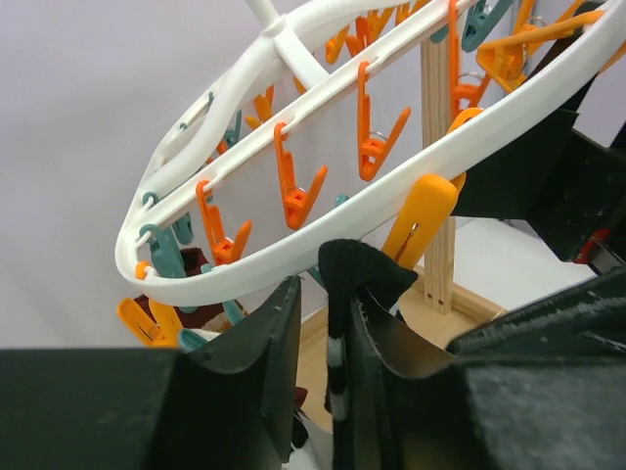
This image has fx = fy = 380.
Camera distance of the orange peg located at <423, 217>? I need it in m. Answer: Looks like 0.133 metres.
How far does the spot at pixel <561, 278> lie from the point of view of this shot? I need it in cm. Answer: Looks like 68.6 centimetres.
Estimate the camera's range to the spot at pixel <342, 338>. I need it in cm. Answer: 12.8 centimetres from the camera.
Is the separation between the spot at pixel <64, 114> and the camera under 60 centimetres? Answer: yes
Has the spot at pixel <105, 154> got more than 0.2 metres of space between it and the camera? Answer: yes
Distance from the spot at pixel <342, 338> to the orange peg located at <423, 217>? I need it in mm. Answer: About 50 millimetres apart.
